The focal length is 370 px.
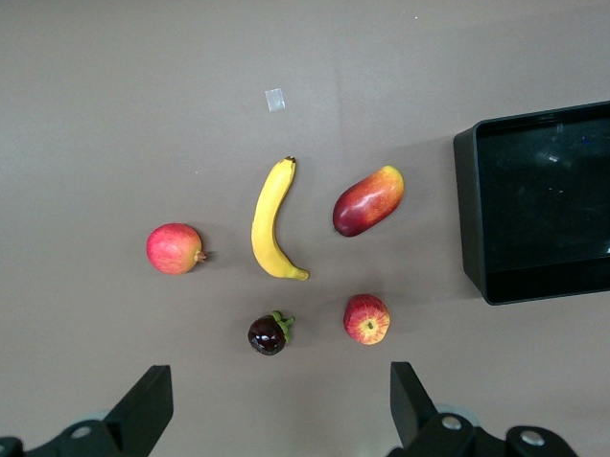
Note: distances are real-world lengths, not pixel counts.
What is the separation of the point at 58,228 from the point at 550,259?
0.78m

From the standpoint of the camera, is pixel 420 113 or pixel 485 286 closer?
pixel 485 286

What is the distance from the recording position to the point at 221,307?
61.2 centimetres

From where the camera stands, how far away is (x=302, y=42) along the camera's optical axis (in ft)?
1.74

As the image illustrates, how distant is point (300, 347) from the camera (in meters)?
0.62

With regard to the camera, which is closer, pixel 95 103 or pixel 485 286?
pixel 485 286

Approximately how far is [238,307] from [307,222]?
18.1 cm

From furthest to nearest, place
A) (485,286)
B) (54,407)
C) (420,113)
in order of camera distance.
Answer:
(54,407)
(420,113)
(485,286)

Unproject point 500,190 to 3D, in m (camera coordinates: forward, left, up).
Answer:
(0.555, -0.293, 0.058)

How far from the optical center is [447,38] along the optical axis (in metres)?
0.52

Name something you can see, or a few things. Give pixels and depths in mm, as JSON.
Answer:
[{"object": "apple", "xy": [366, 318], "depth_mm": 538}, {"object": "banana", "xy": [270, 228], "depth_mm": 550}, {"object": "oblong red-yellow fruit", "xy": [368, 200], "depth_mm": 511}, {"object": "evenly red round fruit", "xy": [174, 248], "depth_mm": 528}, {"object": "dark purple fruit", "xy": [269, 333], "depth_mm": 562}]

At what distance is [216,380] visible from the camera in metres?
0.64

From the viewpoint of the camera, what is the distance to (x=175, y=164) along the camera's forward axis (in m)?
0.57

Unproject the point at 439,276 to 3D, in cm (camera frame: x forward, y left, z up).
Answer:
(58.5, -21.3, -7.6)

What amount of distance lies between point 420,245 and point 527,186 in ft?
0.59

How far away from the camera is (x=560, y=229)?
1.839 ft

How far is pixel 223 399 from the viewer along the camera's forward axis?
64.3 cm

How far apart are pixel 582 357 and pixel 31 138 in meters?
0.95
